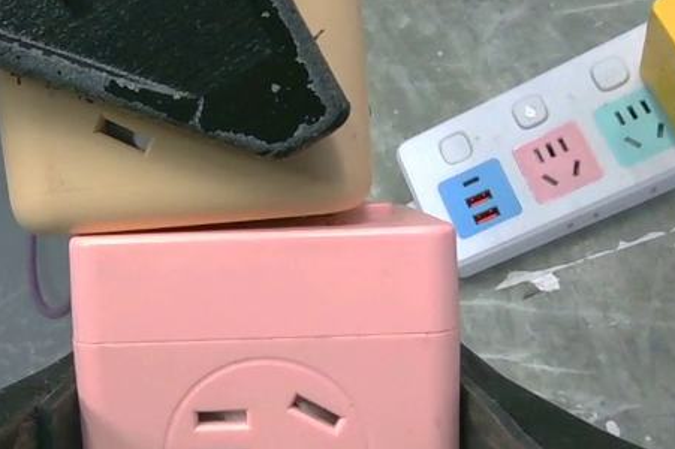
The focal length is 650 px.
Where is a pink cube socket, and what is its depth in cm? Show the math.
Location: (267, 331)
Edges: (83, 413), (459, 396)
Apparent span = √((459 - 83)² + (413 - 396)²) = 376 px
Actual span ≈ 5.7 cm
Depth = focal length · actual span / apparent span = 650 · 5.7 / 376 = 9.9 cm
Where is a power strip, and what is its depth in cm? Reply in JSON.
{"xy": [563, 151], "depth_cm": 32.6}
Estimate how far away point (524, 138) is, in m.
0.335
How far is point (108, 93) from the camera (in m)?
0.084
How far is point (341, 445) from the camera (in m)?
0.098
